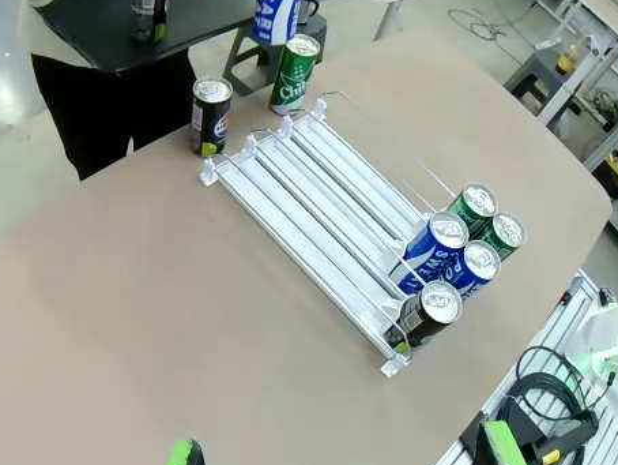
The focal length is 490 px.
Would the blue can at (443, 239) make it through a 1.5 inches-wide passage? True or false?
False.

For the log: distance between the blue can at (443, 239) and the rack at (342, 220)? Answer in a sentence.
The straight-line distance between the blue can at (443, 239) and the rack at (342, 220) is 7.2 inches.

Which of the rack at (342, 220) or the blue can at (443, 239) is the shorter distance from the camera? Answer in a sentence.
Of the rack at (342, 220) and the blue can at (443, 239), nearest the camera position is the blue can.

